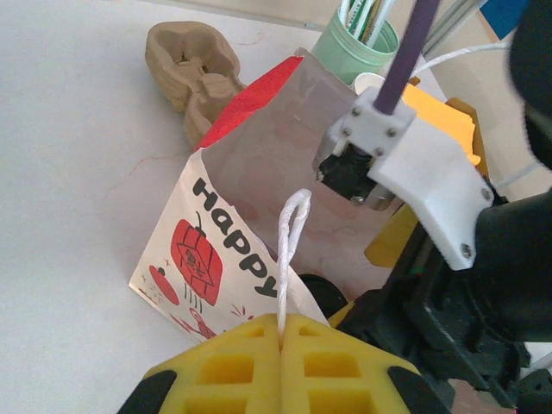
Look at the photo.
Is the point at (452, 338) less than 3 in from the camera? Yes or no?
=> no
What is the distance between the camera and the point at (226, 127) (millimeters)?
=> 173 mm
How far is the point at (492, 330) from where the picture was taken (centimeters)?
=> 13.0 cm
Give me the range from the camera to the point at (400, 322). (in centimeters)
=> 13.2 cm
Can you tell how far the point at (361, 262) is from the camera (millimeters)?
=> 300 mm
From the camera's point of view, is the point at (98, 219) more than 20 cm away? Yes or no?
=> yes
